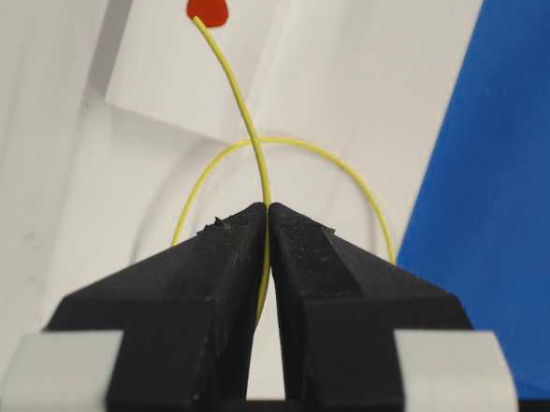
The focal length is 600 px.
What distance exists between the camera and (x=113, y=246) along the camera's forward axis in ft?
0.87

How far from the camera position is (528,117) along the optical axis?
0.925 feet

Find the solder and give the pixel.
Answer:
(251,136)

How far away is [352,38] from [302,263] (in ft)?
0.61

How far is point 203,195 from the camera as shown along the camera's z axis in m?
0.27

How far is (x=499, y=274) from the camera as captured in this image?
291mm

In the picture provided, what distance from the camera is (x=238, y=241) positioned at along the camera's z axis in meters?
0.11

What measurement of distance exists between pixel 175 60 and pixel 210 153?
46 mm

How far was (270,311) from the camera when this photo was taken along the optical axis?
279 millimetres

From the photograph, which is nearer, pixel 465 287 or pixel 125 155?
pixel 125 155

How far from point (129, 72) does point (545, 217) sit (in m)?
0.20

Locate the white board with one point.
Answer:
(54, 163)

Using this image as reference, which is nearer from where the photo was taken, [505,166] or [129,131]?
[129,131]

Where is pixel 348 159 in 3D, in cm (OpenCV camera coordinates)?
(3.3, -2.1, 27.2)

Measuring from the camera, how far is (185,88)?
23.8cm

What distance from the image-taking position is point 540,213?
0.29 metres

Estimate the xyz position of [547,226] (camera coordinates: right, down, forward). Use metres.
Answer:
(0.132, 0.010, 0.290)

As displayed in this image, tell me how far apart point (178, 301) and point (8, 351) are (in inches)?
8.93
